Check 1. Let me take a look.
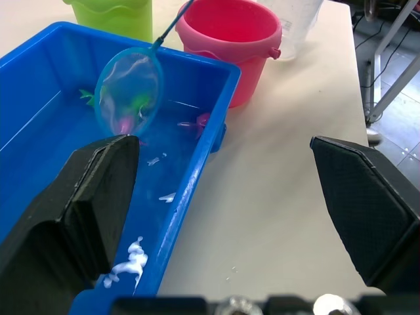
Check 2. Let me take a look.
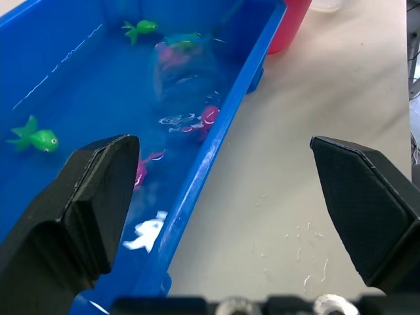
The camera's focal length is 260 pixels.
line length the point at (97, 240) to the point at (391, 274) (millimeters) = 73
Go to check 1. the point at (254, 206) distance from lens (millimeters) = 248
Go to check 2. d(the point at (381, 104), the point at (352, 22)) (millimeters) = 158
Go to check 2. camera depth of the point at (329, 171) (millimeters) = 88
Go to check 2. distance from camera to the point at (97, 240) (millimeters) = 63
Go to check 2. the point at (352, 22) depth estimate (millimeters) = 364
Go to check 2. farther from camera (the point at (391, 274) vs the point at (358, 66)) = point at (358, 66)
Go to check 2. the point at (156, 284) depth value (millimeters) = 105
